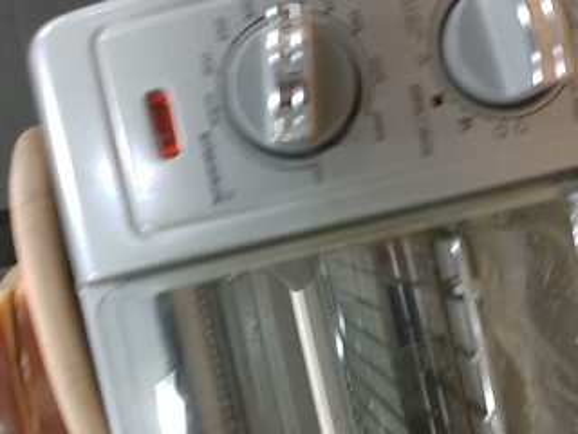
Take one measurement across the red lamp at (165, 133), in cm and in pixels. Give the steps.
Actual size ≈ 1.9 cm
Endpoints: (156, 90), (170, 157)
Size in pixels = √((170 - 156)² + (157 - 90)²) = 68 px
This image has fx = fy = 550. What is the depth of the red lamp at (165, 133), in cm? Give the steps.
Distance from the camera = focal length · actual size / size in pixels = 550 · 1.9 / 68 = 15.4 cm
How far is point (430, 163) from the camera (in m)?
0.16
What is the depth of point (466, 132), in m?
0.16
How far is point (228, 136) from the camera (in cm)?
15.7
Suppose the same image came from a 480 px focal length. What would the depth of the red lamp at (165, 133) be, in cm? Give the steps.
Distance from the camera = focal length · actual size / size in pixels = 480 · 1.9 / 68 = 13.4 cm
